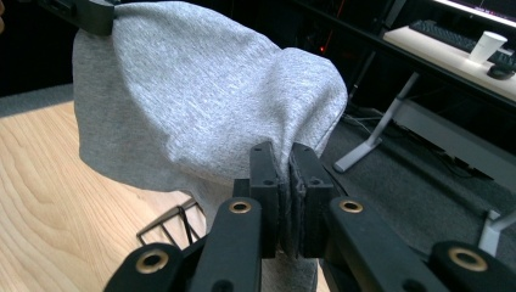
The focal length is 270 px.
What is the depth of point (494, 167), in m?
1.317
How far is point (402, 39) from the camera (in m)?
1.008
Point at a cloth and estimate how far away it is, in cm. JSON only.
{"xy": [194, 104], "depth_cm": 16.8}
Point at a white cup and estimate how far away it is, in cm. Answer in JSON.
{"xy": [488, 46], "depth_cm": 95.1}
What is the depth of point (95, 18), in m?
0.160
